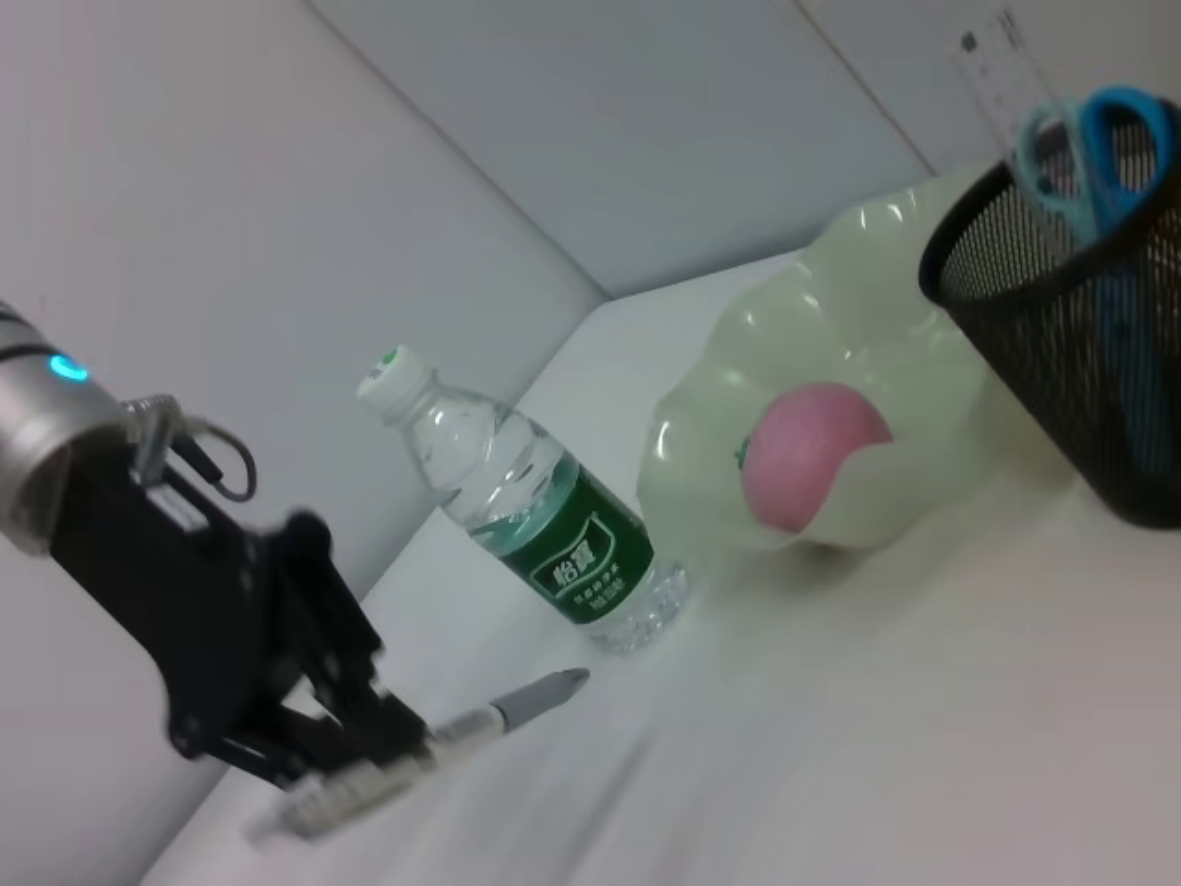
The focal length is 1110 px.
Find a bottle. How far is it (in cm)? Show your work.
Location: (506, 480)
Endpoints: (381, 362), (662, 630)
Span in pixels = √((662 − 381)² + (630 − 362)²) = 388 px
True span ≈ 18.0 cm
Distance = focal length × true span / span in pixels = 1110 × 18.0 / 388 = 51.5 cm
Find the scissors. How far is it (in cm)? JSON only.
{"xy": [1097, 211], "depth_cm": 33.6}
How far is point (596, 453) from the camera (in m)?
0.750
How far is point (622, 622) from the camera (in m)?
0.523
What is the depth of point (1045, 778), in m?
0.321
